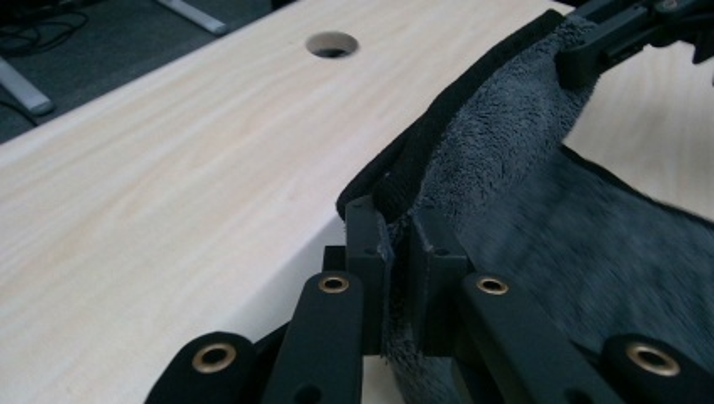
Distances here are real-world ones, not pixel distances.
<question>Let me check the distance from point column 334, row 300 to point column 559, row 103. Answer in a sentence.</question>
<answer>A straight line from point column 334, row 300 to point column 559, row 103 would be 18.9 centimeters long.</answer>
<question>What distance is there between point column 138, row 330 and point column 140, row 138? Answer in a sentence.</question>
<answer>The distance from point column 138, row 330 to point column 140, row 138 is 14.2 centimeters.</answer>
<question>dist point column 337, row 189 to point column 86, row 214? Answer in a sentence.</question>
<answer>Point column 337, row 189 and point column 86, row 214 are 15.1 centimeters apart.</answer>
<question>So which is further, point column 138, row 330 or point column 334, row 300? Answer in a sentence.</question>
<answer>Of point column 138, row 330 and point column 334, row 300, the more remote from the camera is point column 138, row 330.</answer>
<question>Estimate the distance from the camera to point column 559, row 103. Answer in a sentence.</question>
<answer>Point column 559, row 103 appears at a camera distance of 19.8 centimeters.</answer>
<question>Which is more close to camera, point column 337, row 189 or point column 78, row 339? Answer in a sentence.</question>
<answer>When point column 337, row 189 and point column 78, row 339 are compared by distance to the camera, the closer is point column 78, row 339.</answer>
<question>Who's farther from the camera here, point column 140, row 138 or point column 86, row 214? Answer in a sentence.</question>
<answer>Of point column 140, row 138 and point column 86, row 214, the one farther from the camera is point column 140, row 138.</answer>
